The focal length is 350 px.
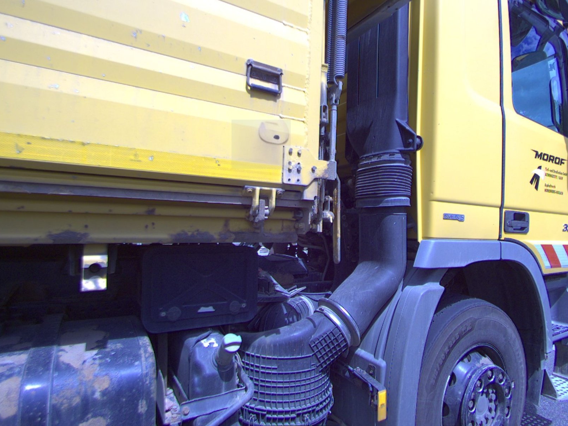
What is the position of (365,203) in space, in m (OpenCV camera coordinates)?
(0.39, -0.04, 1.63)

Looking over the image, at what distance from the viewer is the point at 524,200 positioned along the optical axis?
1.97 meters

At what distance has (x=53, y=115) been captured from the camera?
1.16 m

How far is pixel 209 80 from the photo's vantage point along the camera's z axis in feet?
3.57

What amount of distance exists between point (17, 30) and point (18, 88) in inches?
6.3

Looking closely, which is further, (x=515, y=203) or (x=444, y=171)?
(x=515, y=203)

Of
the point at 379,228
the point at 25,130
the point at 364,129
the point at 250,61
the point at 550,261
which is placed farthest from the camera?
the point at 550,261

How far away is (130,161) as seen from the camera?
1.30 metres

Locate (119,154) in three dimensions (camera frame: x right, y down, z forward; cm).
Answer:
(-59, -20, 128)

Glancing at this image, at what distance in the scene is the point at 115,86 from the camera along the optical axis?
1262mm

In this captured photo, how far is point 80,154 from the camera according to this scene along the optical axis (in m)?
1.20

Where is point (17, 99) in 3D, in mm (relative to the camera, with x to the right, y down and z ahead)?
(-802, -329, 1090)

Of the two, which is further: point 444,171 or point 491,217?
point 491,217

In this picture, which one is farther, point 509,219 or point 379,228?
point 509,219

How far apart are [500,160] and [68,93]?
76.8 inches

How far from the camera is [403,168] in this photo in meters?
1.80

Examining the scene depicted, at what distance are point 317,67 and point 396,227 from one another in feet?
2.59

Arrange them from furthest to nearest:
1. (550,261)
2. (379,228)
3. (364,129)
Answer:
(550,261)
(364,129)
(379,228)

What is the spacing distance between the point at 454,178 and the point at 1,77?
5.50ft

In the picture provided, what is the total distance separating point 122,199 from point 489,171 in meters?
1.73

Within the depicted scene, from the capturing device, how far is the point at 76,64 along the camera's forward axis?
46.8 inches

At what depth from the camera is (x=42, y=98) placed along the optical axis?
1.13 m

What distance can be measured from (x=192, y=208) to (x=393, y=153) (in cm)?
94
